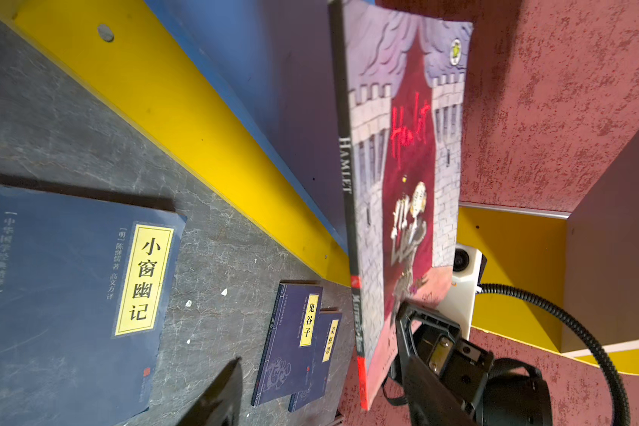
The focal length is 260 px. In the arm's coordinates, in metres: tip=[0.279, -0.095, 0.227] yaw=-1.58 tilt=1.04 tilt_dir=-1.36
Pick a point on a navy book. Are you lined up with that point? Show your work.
Navy book: pixel (70, 262)
Where the gripper would land if it went straight down: (84, 257)
Error right in the image ≈ -0.009 m
Error up in the image ≈ -0.002 m
Image right, in the arm's axes = (cos(yaw), sin(yaw)) = (cos(-1.58), sin(-1.58)) = (-0.009, -1.000)
Image up, in the arm's axes = (-sin(yaw), cos(yaw)) = (1.000, -0.009)
Move = error right · image right + error up · image up = -0.009 · (-0.009, -1.000) + (-0.002) · (1.000, -0.009) = (-0.002, 0.009) m
New position = tip + move = (0.279, -0.095) + (-0.002, 0.009) = (0.277, -0.086) m
Length of the move = √((-0.002)² + 0.009²) = 0.009 m
Lined up (within 0.02 m)? 0.009 < 0.02, so yes
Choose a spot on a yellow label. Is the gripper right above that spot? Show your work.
Yellow label: pixel (148, 253)
Where the gripper would land if it went straight down: (84, 257)
Error right in the image ≈ 0.042 m
Error up in the image ≈ -0.012 m
Image right, in the arm's axes = (cos(yaw), sin(yaw)) = (cos(-1.58), sin(-1.58)) = (-0.009, -1.000)
Image up, in the arm's axes = (-sin(yaw), cos(yaw)) = (1.000, -0.009)
Move = error right · image right + error up · image up = 0.042 · (-0.009, -1.000) + (-0.012) · (1.000, -0.009) = (-0.012, -0.042) m
New position = tip + move = (0.279, -0.095) + (-0.012, -0.042) = (0.267, -0.137) m
Length of the move = √((-0.012)² + (-0.042)²) = 0.044 m
Lined up (within 0.02 m)? 0.044 ≥ 0.02, so no
